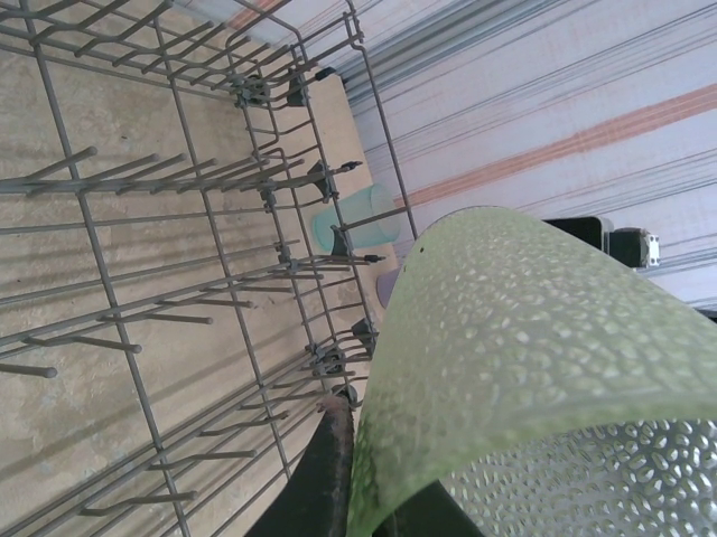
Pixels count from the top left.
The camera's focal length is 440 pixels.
Compute the norm of the vector from the spot at pixel (64,162) to the cup at pixel (525,358). (in centimetres) A rough figure will do. Number only. -> 24
am i right that the cup at pixel (525,358) is further from camera than the spot at pixel (201,21)
(yes/no) -> no
What's the z-distance of the spot at pixel (56,159) from the camera (centimetres)? A rough figure will do. Number only. -> 32
I want the one farther from the camera, the spot at pixel (372,414) or the spot at pixel (371,329). -> spot at pixel (371,329)
